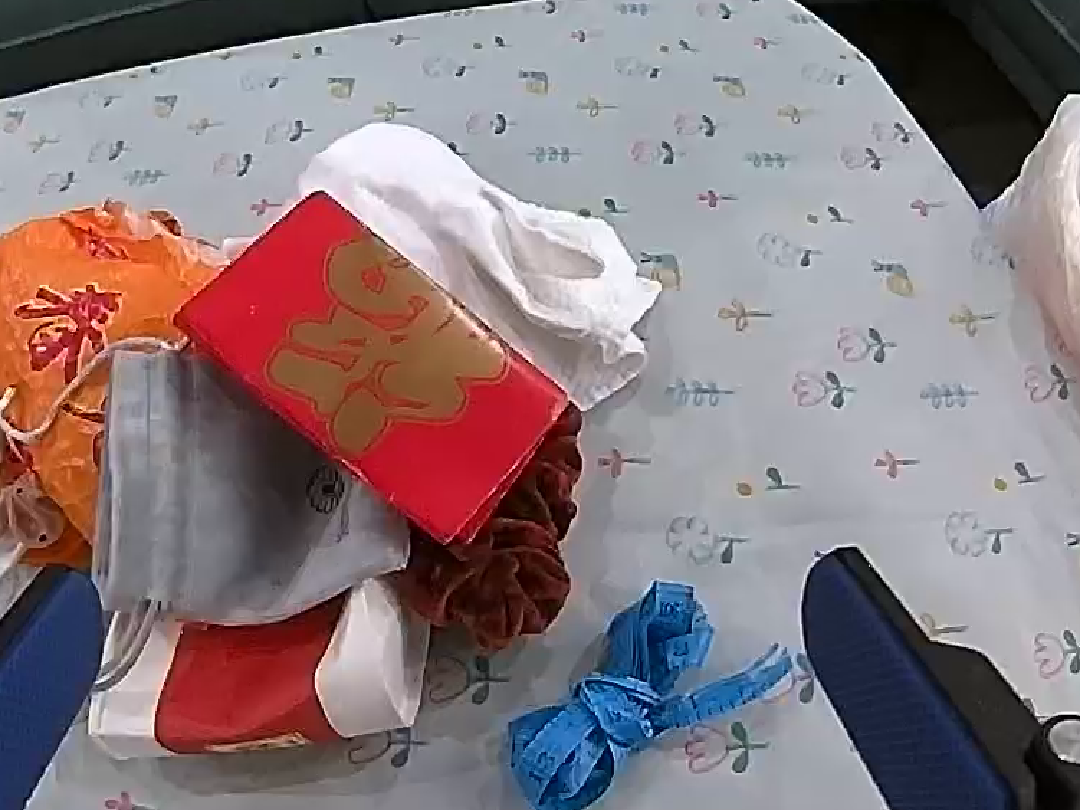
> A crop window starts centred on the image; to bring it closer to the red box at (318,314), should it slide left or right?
left
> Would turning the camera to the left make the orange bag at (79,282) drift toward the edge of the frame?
no
